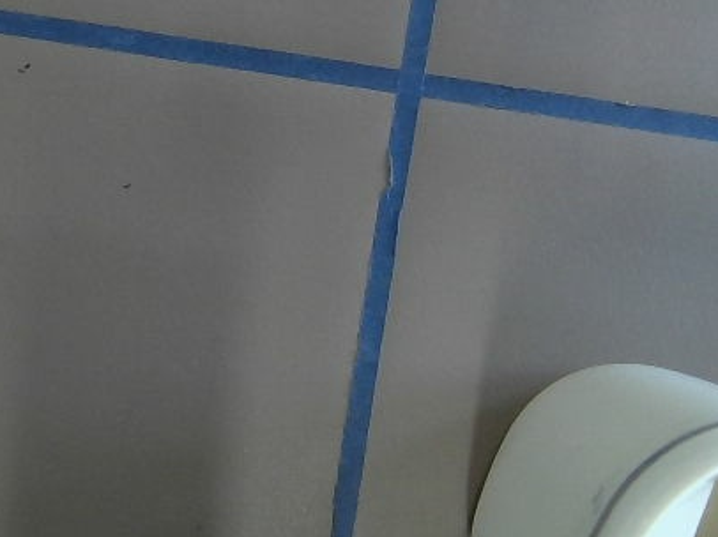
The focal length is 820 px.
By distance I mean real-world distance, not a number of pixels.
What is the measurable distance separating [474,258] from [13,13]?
0.219 m

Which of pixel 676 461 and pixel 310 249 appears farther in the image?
pixel 310 249

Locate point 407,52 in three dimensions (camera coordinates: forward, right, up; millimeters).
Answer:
(339, 20, 91)

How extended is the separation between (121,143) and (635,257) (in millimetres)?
220

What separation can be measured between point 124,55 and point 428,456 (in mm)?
211

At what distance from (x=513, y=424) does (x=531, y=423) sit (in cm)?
1.8

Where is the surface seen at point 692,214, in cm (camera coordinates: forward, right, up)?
(35.1, 13.9, 2.3)

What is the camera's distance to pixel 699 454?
220mm

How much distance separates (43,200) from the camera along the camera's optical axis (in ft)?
1.097

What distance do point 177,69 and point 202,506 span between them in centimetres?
18.4

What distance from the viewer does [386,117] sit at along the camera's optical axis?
0.340 meters

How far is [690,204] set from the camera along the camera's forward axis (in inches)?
13.81

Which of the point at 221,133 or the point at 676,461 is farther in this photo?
the point at 221,133

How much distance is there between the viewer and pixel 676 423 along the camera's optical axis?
242mm

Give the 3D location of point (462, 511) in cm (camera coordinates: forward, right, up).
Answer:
(35.4, 4.3, -10.1)

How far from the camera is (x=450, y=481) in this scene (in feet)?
1.157

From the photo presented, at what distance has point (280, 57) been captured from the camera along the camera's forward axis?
1.099 feet

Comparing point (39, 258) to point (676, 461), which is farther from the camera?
point (39, 258)

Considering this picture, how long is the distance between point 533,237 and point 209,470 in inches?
6.58

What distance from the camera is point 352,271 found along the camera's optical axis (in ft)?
1.129

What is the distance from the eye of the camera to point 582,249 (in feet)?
1.146
